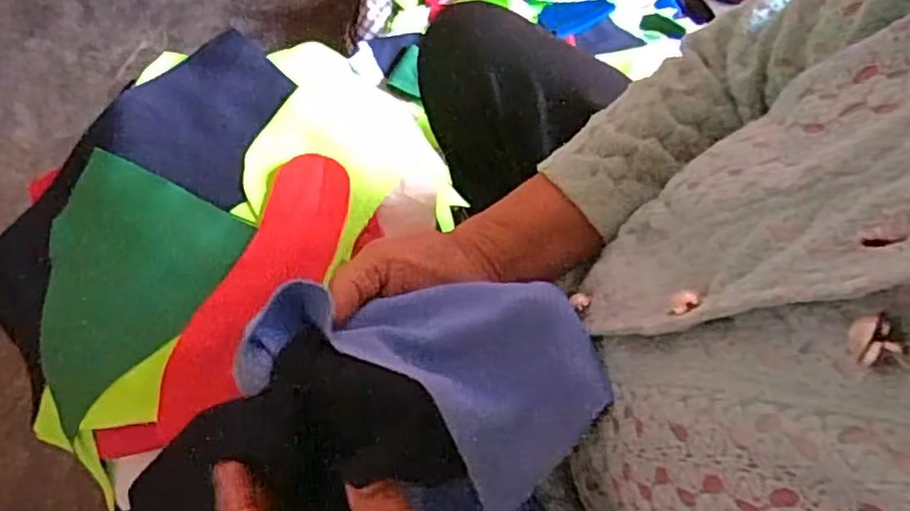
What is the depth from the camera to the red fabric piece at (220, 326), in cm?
47.7
